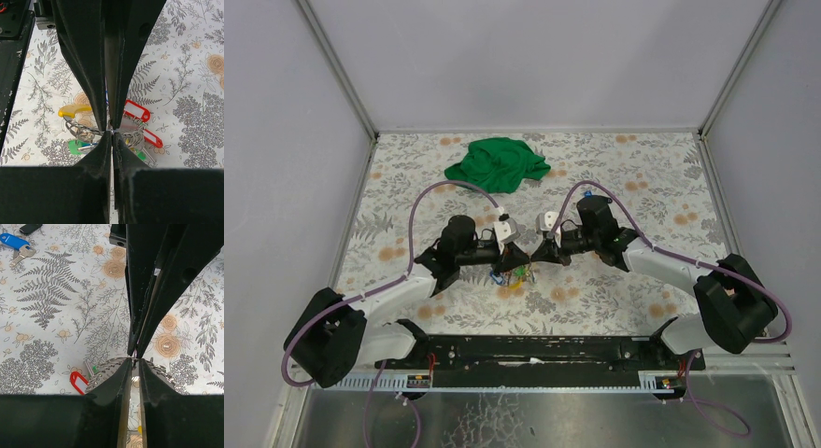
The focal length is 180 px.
| jaw tip to the red tag near <77, 381> distance | 5.4 inches |
| end effector approach offset of the blue key near <12, 241> | 9.9 inches |
